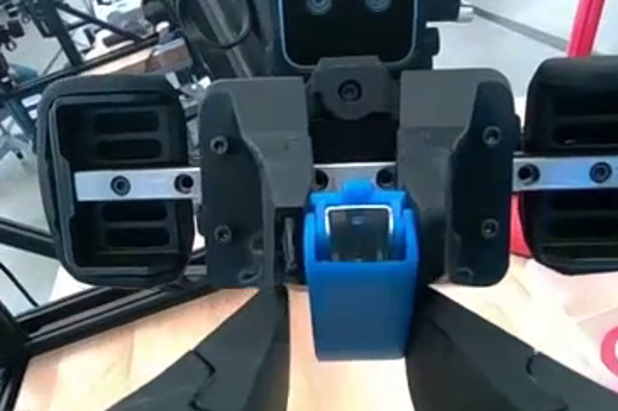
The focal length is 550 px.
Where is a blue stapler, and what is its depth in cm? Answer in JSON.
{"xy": [361, 273], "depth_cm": 8.8}
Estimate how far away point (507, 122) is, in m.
0.14
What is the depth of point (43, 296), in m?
0.77
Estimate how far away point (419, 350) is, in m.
0.09
